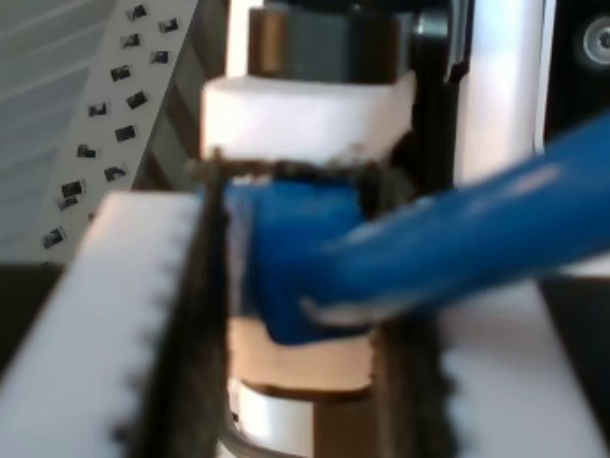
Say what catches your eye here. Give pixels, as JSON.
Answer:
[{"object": "blue boot", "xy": [282, 250]}]

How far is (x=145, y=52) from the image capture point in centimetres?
340.2

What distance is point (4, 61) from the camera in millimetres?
3530

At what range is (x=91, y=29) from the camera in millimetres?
3550

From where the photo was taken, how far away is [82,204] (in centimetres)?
323.4

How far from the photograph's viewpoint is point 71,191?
3.248 m

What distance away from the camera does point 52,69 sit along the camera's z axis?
352.4cm

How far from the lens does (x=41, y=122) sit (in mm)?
3489
